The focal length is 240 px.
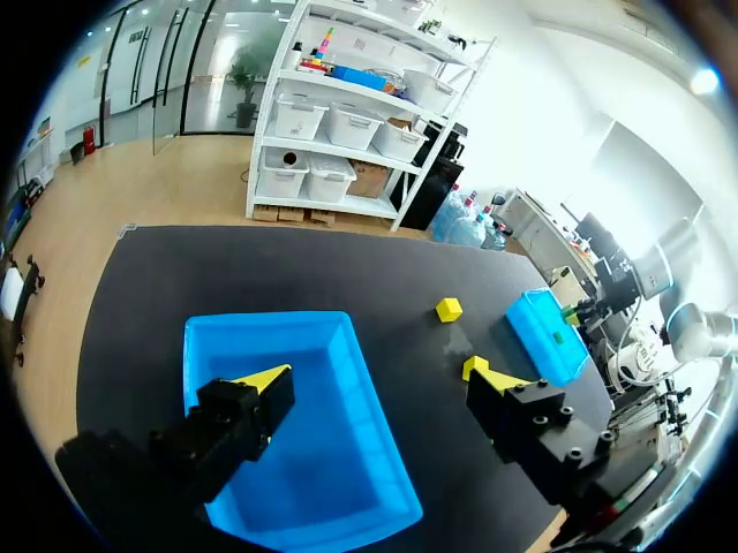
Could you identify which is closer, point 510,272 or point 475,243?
point 510,272

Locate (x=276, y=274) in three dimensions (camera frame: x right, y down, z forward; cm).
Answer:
(-15.2, -1.0, 33.4)

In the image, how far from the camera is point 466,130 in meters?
1.583

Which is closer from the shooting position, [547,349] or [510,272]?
[547,349]

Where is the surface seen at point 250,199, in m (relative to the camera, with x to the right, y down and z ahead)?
(-0.816, -0.515, 1.317)

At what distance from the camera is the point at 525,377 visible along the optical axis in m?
0.392

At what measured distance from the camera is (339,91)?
4.250 ft

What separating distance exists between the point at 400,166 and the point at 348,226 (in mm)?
576

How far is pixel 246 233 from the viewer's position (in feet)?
1.182

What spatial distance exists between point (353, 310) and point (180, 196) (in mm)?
1834

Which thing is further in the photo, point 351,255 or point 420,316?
point 351,255

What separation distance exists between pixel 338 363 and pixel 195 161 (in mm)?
2462

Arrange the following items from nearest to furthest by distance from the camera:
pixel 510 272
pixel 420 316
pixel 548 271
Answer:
pixel 420 316, pixel 510 272, pixel 548 271

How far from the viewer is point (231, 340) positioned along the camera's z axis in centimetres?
21.3

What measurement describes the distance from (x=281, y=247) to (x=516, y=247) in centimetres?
328.7

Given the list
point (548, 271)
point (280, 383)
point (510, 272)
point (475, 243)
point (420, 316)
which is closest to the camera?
point (280, 383)

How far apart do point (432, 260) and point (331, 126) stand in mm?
1208

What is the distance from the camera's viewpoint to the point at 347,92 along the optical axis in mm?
1313

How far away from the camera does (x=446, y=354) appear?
36.2 centimetres

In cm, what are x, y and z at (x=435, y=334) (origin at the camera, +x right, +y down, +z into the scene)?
(8.9, 8.6, 38.0)

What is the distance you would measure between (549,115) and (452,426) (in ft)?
11.404

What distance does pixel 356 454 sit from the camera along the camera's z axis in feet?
0.709

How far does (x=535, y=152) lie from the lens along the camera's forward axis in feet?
7.737
